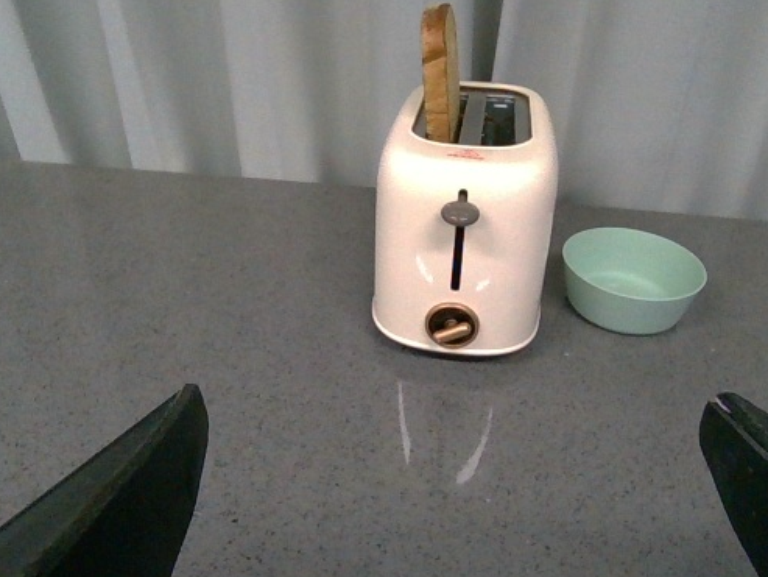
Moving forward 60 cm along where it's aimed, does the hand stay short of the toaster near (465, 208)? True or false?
false

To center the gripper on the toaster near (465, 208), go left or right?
right

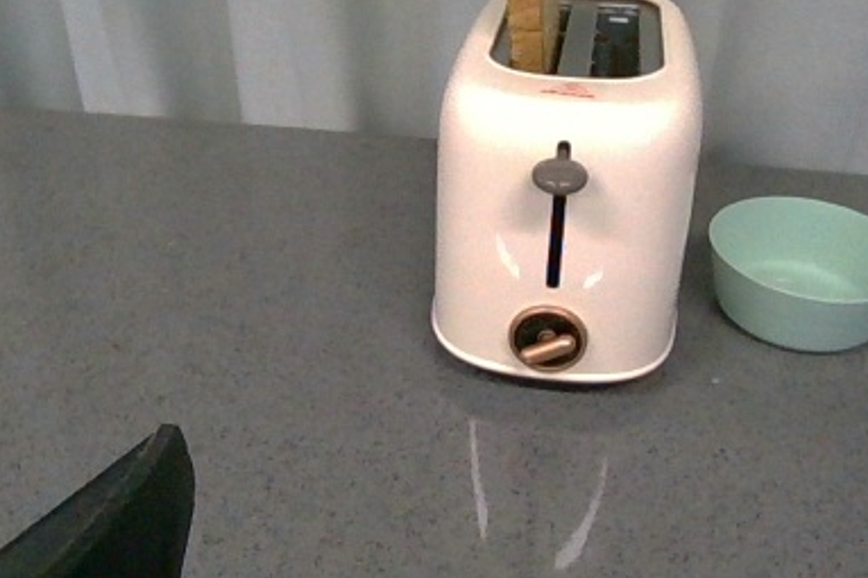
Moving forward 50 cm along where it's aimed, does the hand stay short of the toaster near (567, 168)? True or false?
false

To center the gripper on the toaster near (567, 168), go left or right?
right

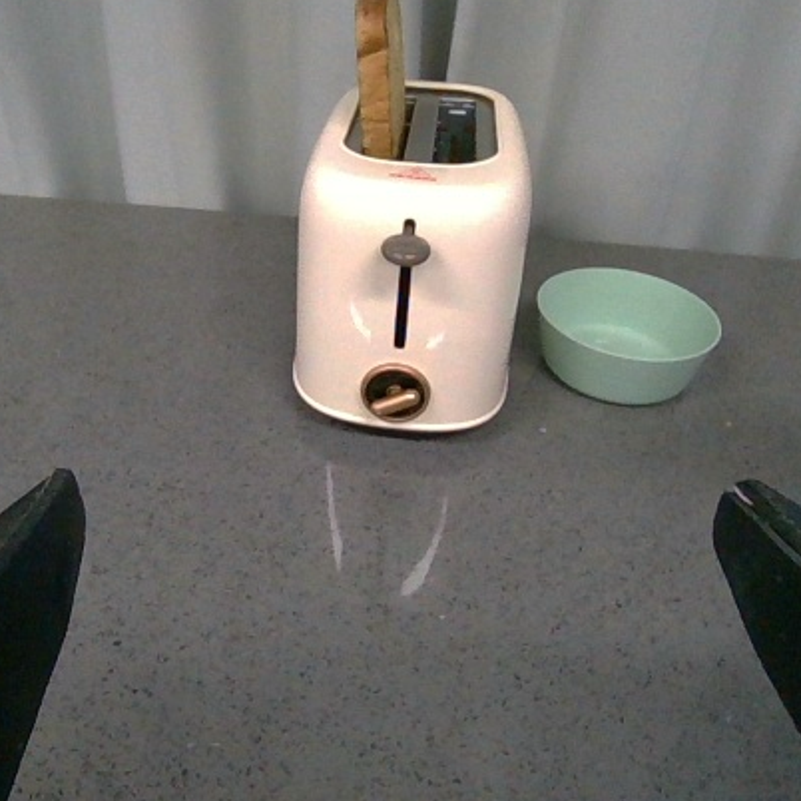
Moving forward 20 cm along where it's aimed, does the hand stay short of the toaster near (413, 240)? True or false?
true

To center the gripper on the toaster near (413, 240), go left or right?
right

